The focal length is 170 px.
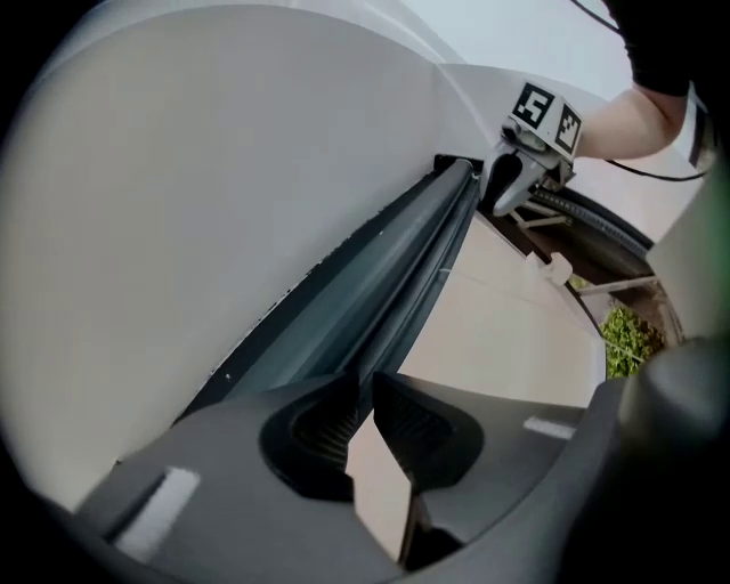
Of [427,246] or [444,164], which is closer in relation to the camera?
[427,246]

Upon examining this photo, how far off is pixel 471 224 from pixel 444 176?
0.20 meters

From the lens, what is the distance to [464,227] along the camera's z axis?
239mm

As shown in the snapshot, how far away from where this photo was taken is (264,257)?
161 millimetres

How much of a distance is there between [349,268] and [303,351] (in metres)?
0.08

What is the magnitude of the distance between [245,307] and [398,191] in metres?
0.35

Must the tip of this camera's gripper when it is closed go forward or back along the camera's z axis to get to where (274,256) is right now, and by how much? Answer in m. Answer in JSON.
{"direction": "forward", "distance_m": 0.061}

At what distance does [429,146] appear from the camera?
0.36 metres

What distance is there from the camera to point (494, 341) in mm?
268

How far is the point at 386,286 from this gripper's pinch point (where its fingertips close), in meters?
0.07

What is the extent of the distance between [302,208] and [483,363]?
0.35 meters

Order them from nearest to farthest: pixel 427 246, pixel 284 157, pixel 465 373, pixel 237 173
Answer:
1. pixel 237 173
2. pixel 284 157
3. pixel 427 246
4. pixel 465 373

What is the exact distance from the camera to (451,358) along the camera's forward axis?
0.797ft

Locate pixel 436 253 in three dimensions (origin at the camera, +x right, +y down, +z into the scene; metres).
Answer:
(0.083, -0.042, 0.189)

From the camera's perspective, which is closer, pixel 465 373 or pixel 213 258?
pixel 213 258

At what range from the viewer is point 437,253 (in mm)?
190

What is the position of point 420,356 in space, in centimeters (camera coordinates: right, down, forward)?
(8.2, 9.8, 23.9)

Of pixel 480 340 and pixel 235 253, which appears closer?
pixel 235 253

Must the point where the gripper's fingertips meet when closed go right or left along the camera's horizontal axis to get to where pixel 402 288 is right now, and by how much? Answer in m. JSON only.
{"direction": "right", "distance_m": 0.026}

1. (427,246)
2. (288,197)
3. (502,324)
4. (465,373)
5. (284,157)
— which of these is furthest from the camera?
(502,324)

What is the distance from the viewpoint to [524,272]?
37.3 cm

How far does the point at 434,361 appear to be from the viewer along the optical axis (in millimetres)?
238

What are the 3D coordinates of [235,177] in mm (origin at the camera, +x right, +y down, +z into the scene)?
(-106, -93, 107)

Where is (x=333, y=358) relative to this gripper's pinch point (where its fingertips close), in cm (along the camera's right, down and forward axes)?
(-3.0, -0.6, 0.3)

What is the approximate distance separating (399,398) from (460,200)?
31.9 centimetres

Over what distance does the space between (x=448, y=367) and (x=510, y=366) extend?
0.476ft

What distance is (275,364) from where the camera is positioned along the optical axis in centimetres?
11.5
